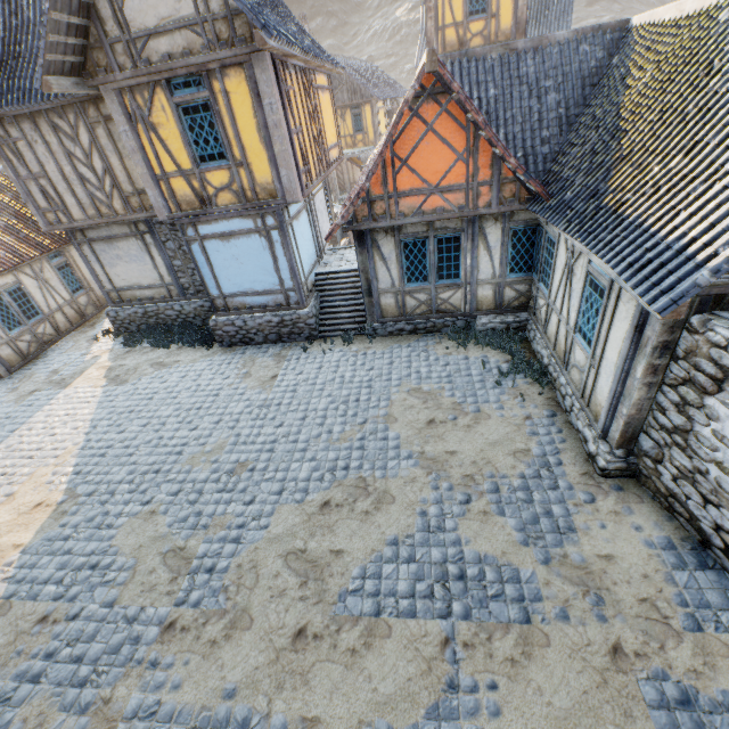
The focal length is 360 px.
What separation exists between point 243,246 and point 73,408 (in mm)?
6690

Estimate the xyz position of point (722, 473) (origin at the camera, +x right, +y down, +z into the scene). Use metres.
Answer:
(4.57, 1.39, 4.65)

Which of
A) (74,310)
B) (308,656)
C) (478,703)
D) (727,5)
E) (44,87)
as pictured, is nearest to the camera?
(478,703)

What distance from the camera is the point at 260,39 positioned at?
673 cm

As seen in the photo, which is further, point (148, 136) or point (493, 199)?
point (148, 136)

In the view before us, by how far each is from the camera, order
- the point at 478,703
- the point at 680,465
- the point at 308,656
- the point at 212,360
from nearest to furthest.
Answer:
the point at 478,703 < the point at 308,656 < the point at 680,465 < the point at 212,360

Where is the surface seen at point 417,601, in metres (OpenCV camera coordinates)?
(0.75, 3.36, 5.16)

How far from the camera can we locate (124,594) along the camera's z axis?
586 centimetres

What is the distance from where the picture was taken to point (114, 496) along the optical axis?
755cm

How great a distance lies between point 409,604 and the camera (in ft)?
16.9

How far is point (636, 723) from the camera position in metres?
3.92

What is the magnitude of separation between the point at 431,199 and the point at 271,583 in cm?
824

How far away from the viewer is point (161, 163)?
9172 millimetres

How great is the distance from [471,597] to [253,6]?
434 inches

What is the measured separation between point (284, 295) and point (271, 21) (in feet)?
20.1

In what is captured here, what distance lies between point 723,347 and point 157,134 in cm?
1157

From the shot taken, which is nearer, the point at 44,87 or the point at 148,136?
the point at 44,87

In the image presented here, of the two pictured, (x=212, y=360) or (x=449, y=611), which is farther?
(x=212, y=360)

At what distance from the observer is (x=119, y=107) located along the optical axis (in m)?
8.57

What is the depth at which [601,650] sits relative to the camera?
4.45 m

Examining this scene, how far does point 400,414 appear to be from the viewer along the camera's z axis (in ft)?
27.2

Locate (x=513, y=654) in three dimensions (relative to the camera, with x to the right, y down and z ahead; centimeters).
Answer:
(185, 361, 454)

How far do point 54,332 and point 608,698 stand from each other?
1862 cm
